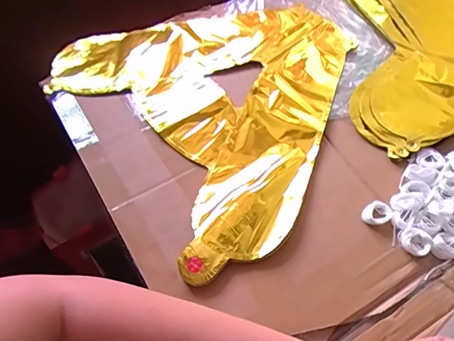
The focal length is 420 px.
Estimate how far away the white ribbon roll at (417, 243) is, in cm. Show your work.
Opposite edges: (398, 241), (432, 241)
Real size: about 3.3 cm
Apparent size = 432 - 398 = 34 px
Depth = focal length * real size / apparent size = 420 * 3.3 / 34 = 40.8 cm
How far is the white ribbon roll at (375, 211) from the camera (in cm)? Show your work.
Opposite edges: (361, 213), (392, 213)
Real size: about 3.2 cm
Apparent size = 392 - 361 = 31 px
Depth = focal length * real size / apparent size = 420 * 3.2 / 31 = 43.4 cm
